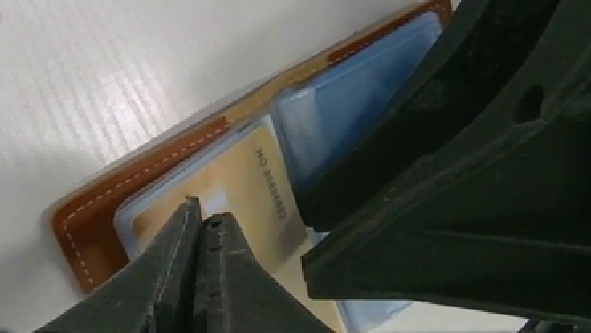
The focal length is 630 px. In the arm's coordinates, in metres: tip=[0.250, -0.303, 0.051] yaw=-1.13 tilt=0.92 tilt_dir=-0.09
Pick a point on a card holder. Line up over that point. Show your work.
Card holder: pixel (84, 219)
Where the gripper would land: (157, 208)
Offset right in the image ≈ -0.018 m
Offset up in the image ≈ -0.003 m
Image right, in the arm's axes = (cos(yaw), sin(yaw)) = (cos(-1.13), sin(-1.13)) = (0.427, -0.904)
Image up, in the arm's axes = (-sin(yaw), cos(yaw)) = (0.904, 0.427)
Move = offset right × image right + offset up × image up = -0.018 × (0.427, -0.904) + (-0.003) × (0.904, 0.427) = (-0.010, 0.015) m
New position = tip + move = (0.250, -0.303) + (-0.010, 0.015) = (0.240, -0.288) m
Distance to move = √((-0.010)² + 0.015²) = 0.018 m
Lined up before moving (within 0.02 m)? 0.018 < 0.02, so yes
